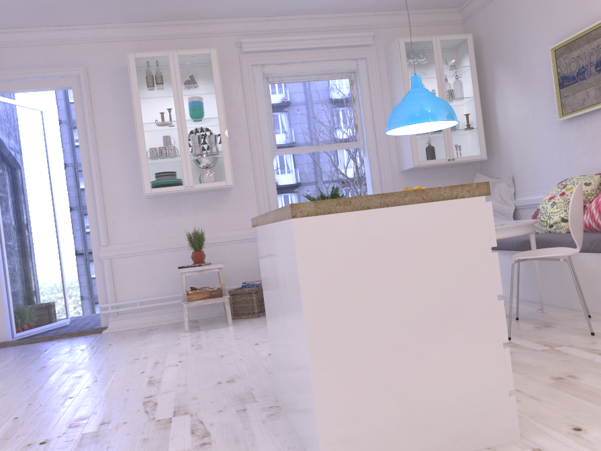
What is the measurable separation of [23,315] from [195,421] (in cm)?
416

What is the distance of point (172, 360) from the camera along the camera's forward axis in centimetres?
395

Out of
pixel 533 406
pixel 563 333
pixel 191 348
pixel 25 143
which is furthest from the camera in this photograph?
pixel 25 143

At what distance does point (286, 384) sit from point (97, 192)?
3.99 m

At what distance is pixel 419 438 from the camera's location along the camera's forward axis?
1.83m

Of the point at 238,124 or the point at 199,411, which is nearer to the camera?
the point at 199,411

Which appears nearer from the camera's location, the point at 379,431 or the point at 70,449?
the point at 379,431

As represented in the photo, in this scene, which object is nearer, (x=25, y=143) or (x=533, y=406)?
(x=533, y=406)

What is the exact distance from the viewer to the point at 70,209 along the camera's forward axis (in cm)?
890

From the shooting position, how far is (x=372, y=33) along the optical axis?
619cm

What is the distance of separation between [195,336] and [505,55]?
3946 millimetres

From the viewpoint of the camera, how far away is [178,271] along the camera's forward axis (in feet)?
19.3

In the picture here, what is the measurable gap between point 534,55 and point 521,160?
0.98 m

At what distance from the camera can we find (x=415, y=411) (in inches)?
72.2

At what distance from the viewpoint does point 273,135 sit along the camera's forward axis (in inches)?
246

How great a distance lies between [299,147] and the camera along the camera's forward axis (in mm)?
6287

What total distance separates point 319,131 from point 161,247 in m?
2.04

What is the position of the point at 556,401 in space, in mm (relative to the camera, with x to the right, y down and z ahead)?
(967, 664, 2221)

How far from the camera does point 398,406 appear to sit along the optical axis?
1825mm

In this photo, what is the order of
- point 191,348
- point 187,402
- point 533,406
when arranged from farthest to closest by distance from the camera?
point 191,348, point 187,402, point 533,406

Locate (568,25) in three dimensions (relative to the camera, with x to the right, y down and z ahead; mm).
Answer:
(2185, -1635, 4807)

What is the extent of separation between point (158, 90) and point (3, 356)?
105 inches

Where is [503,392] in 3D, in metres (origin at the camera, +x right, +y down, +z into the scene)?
(0.65, 0.54, 1.89)
